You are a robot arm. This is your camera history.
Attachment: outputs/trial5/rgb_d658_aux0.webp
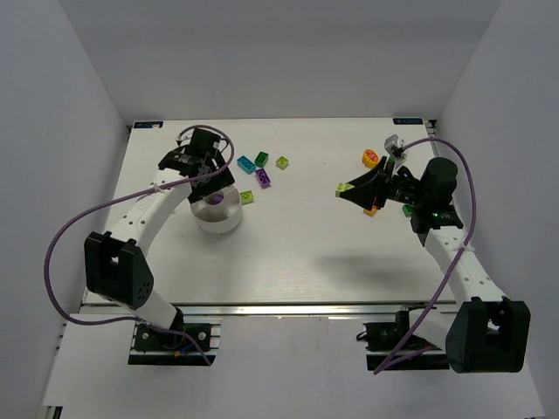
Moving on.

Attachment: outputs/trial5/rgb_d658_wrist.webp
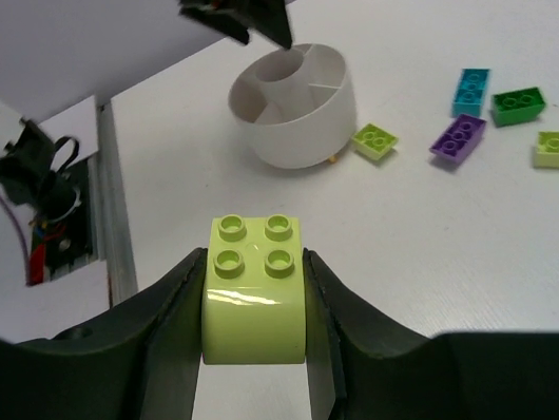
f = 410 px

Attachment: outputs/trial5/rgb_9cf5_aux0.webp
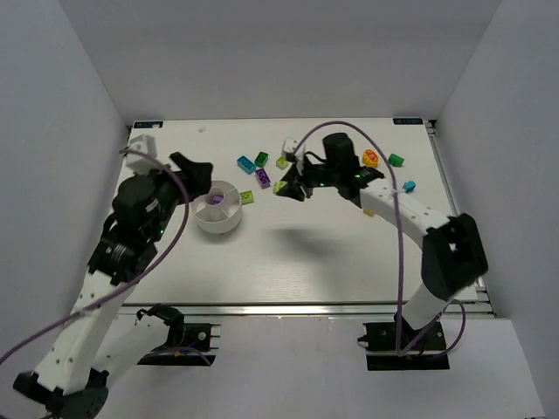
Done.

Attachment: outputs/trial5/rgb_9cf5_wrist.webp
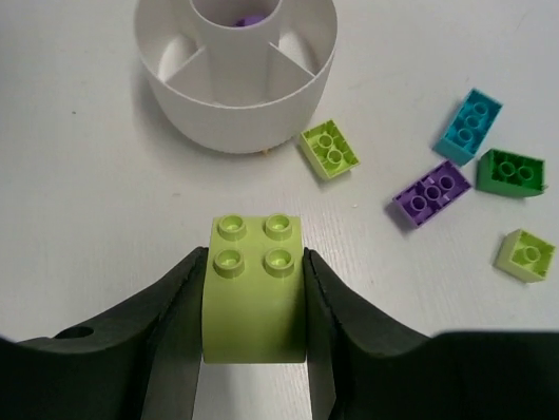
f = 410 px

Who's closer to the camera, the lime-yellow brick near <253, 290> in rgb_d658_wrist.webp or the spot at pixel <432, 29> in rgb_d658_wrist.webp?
The lime-yellow brick near <253, 290> in rgb_d658_wrist.webp is in front.
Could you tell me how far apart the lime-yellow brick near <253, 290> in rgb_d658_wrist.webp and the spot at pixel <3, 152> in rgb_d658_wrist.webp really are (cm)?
Roughly 50.0 centimetres in a straight line.
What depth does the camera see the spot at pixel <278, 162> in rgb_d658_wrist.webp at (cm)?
Around 51.0 centimetres.
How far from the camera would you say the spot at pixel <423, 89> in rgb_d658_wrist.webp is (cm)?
54.8 centimetres from the camera.
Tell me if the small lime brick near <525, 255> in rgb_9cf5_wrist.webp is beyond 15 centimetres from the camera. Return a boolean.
true
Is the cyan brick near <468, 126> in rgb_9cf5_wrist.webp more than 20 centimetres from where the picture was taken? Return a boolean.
true
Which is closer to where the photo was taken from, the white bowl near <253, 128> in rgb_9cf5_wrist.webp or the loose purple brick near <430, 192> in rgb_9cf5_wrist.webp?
The white bowl is closer.
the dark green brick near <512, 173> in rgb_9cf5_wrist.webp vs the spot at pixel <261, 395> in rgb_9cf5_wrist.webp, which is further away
the dark green brick near <512, 173> in rgb_9cf5_wrist.webp
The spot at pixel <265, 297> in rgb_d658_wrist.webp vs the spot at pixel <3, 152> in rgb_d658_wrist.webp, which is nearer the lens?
The spot at pixel <265, 297> in rgb_d658_wrist.webp is nearer the lens.
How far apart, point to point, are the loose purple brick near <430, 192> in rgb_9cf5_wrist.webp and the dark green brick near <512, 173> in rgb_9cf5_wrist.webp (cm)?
Roughly 7.3 centimetres in a straight line.
